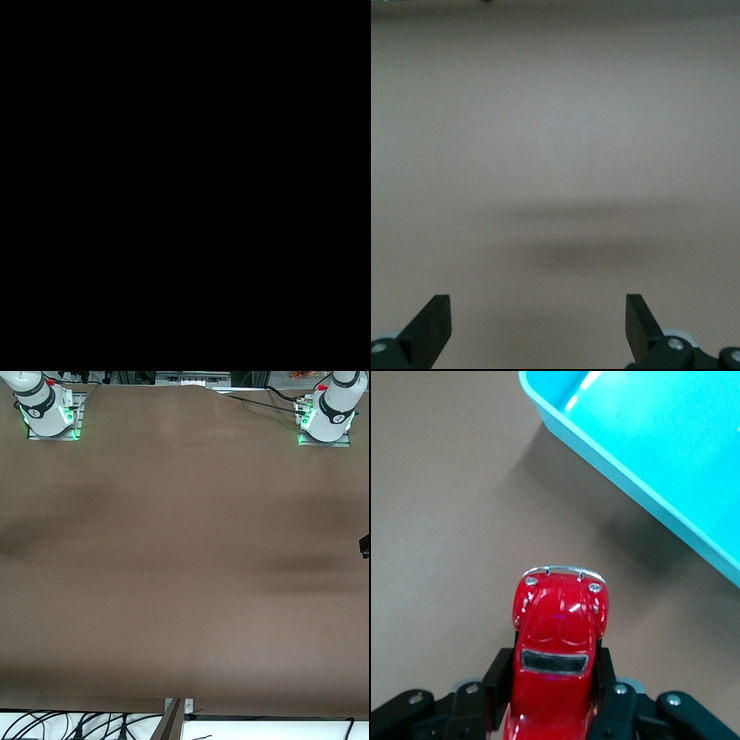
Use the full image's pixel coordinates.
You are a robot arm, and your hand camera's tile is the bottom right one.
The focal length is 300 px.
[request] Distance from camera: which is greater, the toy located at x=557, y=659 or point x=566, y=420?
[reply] Point x=566, y=420
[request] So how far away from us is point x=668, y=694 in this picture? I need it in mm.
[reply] 107 millimetres
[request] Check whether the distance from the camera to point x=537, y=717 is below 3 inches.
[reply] No
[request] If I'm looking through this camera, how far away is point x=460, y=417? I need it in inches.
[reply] 10.3 inches
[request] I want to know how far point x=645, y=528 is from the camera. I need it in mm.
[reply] 281 millimetres
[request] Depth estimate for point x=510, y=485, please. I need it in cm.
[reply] 27.2 centimetres
